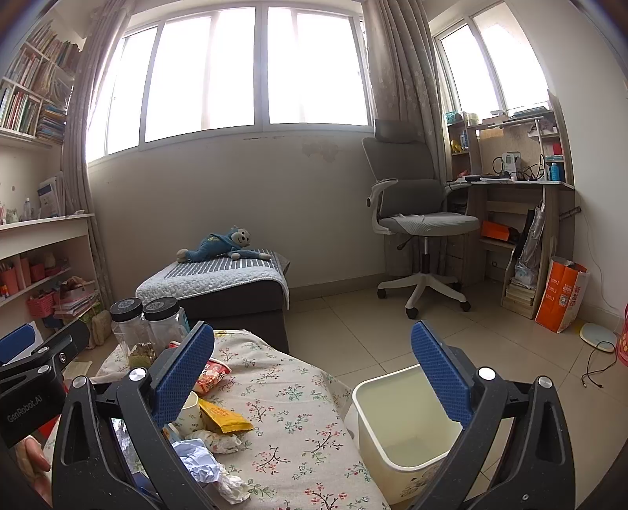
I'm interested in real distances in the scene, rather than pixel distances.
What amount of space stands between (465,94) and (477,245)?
1303 mm

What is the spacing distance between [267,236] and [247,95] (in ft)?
2.94

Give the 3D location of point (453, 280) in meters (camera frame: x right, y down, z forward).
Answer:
(0.899, 0.156, 1.376)

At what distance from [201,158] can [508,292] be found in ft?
6.19

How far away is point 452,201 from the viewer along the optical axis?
56.35 inches

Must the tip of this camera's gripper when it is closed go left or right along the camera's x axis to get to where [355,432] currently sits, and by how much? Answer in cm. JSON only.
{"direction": "right", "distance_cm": 7.6}

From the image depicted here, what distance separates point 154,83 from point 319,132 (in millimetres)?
1179

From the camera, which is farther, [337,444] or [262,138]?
[262,138]

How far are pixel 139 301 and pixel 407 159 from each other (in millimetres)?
1524

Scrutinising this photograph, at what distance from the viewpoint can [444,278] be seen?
1.35m

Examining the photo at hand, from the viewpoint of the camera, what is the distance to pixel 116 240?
112.8 centimetres

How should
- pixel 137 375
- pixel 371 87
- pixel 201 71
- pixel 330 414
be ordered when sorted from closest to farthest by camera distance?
pixel 137 375 → pixel 330 414 → pixel 201 71 → pixel 371 87

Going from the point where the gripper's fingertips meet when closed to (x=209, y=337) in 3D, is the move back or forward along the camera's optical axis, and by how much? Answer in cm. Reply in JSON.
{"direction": "back", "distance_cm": 2.7}

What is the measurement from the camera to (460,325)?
38.90 inches

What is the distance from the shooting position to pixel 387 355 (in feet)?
2.89

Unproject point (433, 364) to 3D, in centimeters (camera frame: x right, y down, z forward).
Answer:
(5.0, 4.6, 8.6)

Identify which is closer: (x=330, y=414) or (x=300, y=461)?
(x=300, y=461)

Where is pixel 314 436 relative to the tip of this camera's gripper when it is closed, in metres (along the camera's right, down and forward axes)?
(-0.001, 0.242, 0.170)

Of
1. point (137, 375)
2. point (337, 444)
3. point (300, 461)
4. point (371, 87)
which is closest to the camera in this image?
point (137, 375)

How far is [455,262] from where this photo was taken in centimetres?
143.2

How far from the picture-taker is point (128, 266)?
1.18m

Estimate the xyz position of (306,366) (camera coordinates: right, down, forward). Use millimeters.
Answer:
(-18, 239, 492)

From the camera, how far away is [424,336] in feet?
0.32

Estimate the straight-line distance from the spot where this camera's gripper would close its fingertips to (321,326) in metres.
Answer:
1.08

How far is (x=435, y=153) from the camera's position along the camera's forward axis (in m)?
1.36

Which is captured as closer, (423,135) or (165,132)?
(165,132)

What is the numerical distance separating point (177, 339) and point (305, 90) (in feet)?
5.03
